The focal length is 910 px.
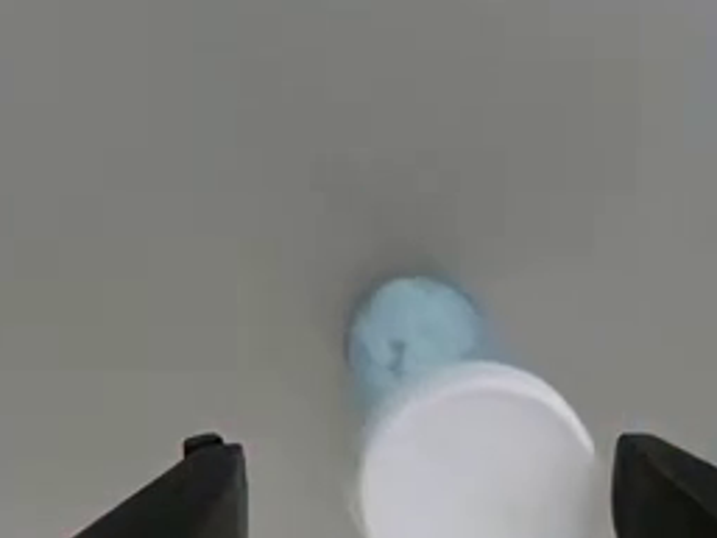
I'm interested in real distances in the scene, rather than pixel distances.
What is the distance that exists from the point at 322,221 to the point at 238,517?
0.070m

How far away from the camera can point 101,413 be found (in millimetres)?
159

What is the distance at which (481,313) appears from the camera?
0.517ft

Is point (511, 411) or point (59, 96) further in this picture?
point (59, 96)

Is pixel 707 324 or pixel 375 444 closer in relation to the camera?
pixel 375 444

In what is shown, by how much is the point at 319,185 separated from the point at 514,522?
0.073 meters

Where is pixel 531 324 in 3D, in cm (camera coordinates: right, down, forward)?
(3.0, 1.0, 15.9)

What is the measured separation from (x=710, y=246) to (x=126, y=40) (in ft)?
0.336

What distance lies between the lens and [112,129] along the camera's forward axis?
150 mm

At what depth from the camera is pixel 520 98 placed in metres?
0.152

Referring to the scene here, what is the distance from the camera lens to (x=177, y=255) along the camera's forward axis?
0.507ft

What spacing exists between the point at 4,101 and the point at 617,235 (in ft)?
0.338

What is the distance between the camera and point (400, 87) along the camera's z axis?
0.150 m

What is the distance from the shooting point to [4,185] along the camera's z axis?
15.1cm

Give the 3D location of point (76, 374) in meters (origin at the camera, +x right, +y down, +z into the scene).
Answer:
(-0.049, 0.018, 0.158)

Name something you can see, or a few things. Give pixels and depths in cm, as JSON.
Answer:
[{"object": "white cap", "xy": [475, 483], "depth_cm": 9.7}]

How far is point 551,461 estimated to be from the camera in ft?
0.319
